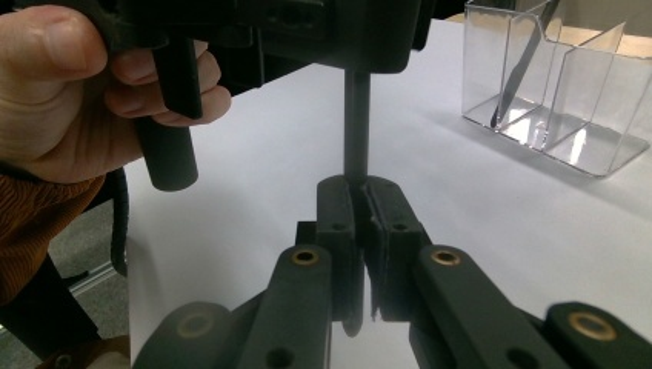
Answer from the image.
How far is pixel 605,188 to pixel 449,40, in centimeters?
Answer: Looks like 30.5 cm.
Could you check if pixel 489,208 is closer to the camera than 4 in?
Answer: Nope.
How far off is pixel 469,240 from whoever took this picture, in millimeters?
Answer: 214 mm from the camera.
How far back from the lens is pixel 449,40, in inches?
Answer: 17.8 in or so.
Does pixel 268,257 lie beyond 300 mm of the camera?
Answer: Nope.
